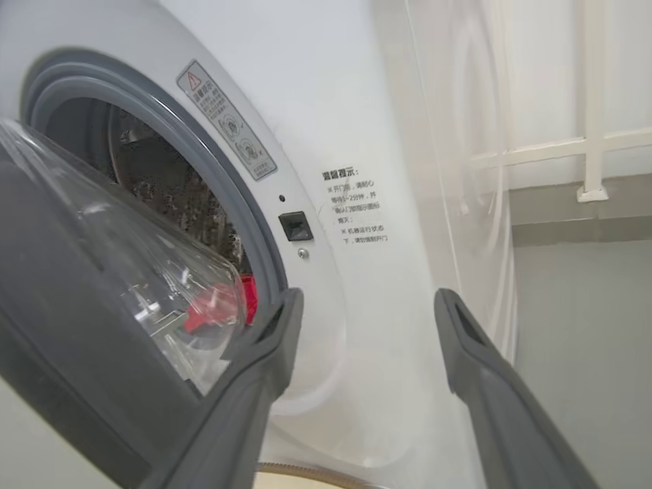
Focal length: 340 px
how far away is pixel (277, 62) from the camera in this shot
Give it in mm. Around 158mm.
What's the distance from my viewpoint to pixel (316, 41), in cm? About 14.4cm.
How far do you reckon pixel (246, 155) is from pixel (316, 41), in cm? approx 9.7cm
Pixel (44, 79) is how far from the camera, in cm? 28.3cm, roughly.
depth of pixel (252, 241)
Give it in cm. Roughly 26.2cm from the viewpoint.
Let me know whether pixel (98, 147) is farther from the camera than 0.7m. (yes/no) No
